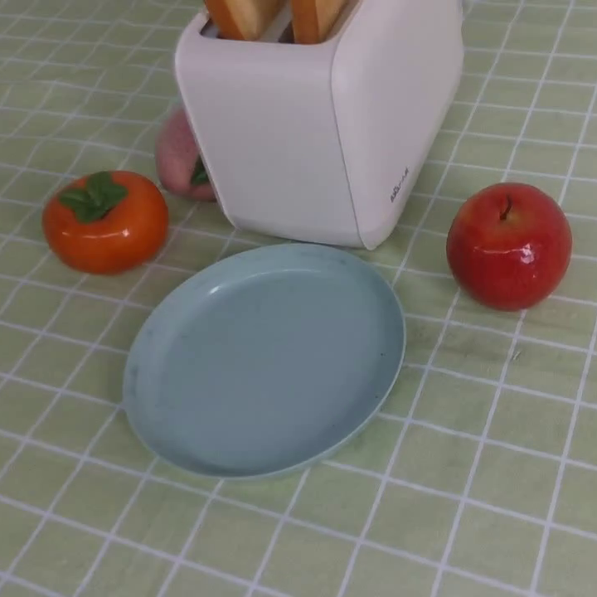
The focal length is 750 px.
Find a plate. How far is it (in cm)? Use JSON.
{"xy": [264, 361], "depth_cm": 50.6}
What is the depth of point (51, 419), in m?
0.514
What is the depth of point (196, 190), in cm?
58.5
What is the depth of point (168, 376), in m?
0.511
